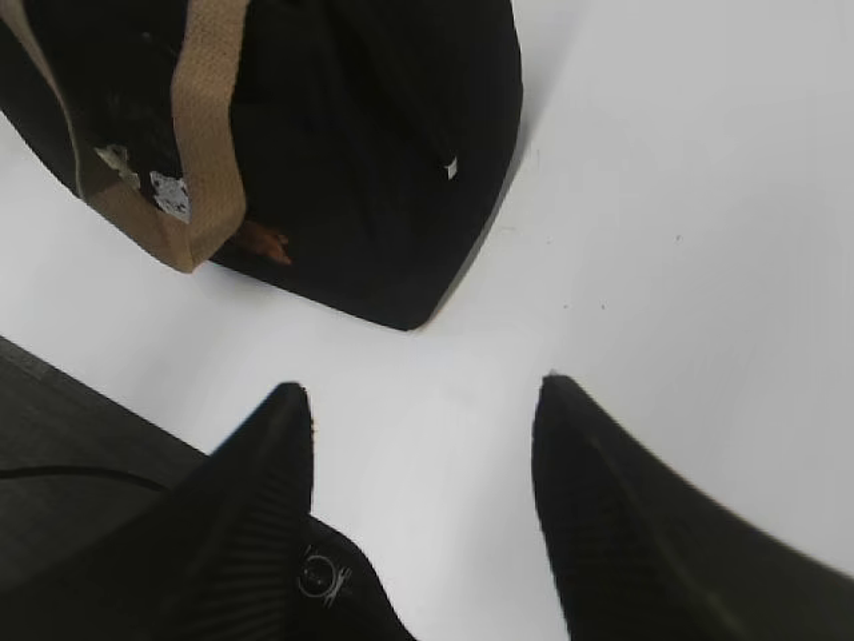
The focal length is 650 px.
<question>For alignment with the bag at <315, 146>, is a rightward move of the end effector required? Return a boolean.</question>
<answer>false</answer>
<question>How far ahead, along the approach direction, is the bag at <315, 146> from the gripper fingers (inches)? A rough figure will do.</question>
<answer>5 inches</answer>
